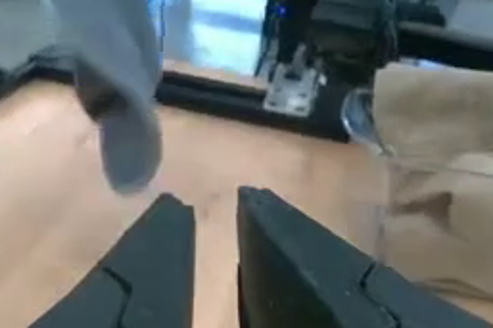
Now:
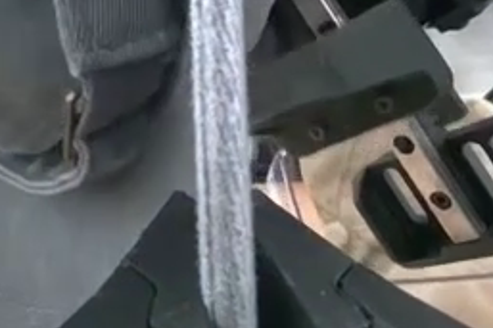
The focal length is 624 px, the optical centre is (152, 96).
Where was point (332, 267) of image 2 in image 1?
on the gripper
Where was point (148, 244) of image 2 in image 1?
on the gripper
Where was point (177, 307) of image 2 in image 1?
on the gripper
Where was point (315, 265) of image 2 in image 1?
on the gripper
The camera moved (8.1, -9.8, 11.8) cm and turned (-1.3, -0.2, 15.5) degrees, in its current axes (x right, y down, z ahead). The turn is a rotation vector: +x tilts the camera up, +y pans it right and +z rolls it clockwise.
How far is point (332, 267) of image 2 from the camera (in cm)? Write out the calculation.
Same point in image 1: it moves with the camera, so can't triangulate
Estimated depth: about 7.4 cm
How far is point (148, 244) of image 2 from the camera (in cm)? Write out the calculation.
Same point in image 1: it moves with the camera, so can't triangulate
Estimated depth: about 8.1 cm
